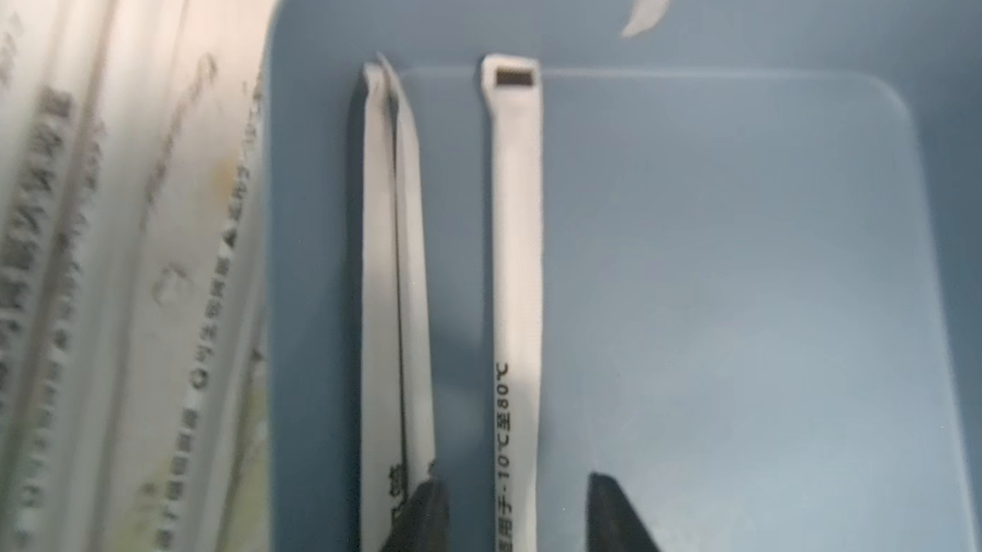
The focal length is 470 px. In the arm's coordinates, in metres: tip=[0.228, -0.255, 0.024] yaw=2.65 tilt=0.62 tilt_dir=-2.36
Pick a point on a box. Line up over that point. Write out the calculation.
Box: pixel (729, 299)
Spot straight below the gripper: (506, 466)
Error right in the image ~ 0.062 m
Error up in the image ~ 0.032 m
Image right, in the arm's axes = (cos(yaw), sin(yaw)) = (cos(2.65), sin(2.65)) = (-0.882, 0.472)
Image up, in the arm's axes = (-sin(yaw), cos(yaw)) = (-0.472, -0.882)
Move = error right * image right + error up * image up = 0.062 * (-0.882, 0.472) + 0.032 * (-0.472, -0.882) = (-0.070, 0.001) m
New position = tip + move = (0.228, -0.255) + (-0.070, 0.001) = (0.158, -0.254) m
Distance to move = sqrt((-0.070)**2 + 0.001**2) = 0.070 m
Lined up to begin with (within 0.02 m)? 0.070 >= 0.02, so no
